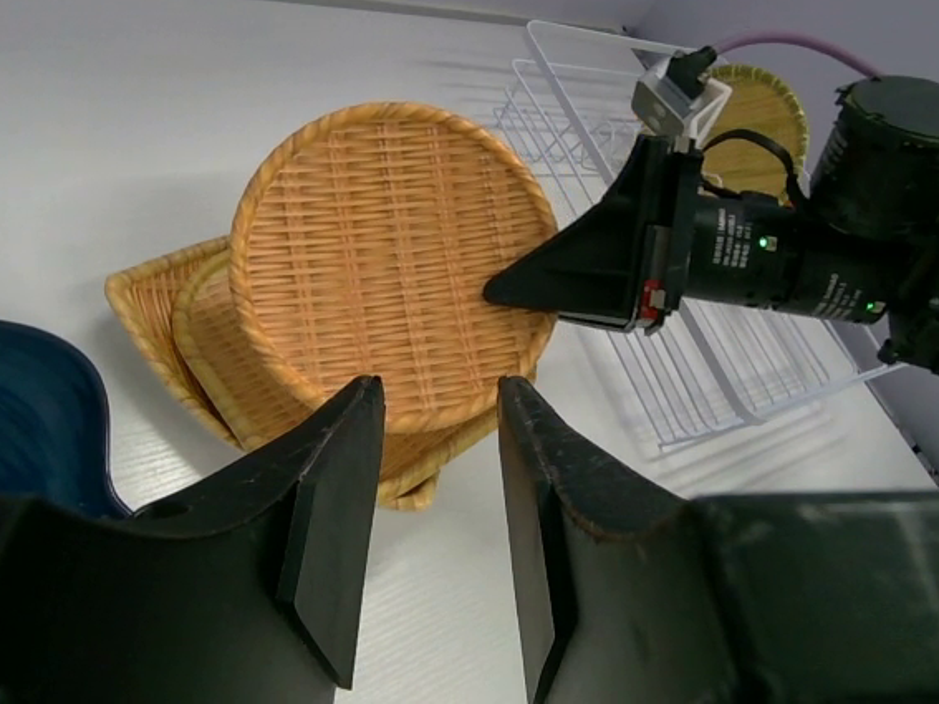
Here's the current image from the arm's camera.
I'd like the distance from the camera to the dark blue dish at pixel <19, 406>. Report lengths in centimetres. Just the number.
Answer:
33.5
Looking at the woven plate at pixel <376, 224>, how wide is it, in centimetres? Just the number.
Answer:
14.2
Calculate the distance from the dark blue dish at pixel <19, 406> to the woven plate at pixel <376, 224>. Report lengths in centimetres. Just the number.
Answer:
21.0
